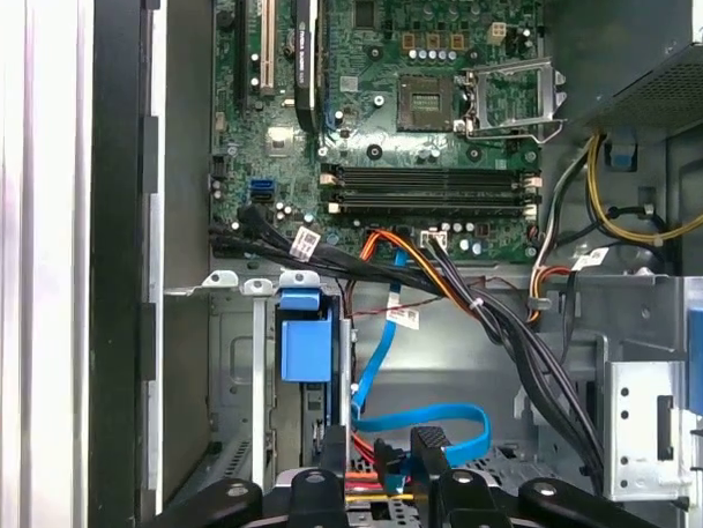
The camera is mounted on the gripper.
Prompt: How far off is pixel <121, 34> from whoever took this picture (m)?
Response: 0.182 meters.

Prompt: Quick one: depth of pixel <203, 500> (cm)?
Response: 10.2 centimeters.

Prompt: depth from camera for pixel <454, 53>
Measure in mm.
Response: 340 millimeters.

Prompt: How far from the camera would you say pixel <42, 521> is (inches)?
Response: 13.6 inches.

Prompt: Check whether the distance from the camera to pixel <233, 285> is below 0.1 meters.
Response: Nope.

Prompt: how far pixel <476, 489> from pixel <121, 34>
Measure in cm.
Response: 20.3 centimeters.

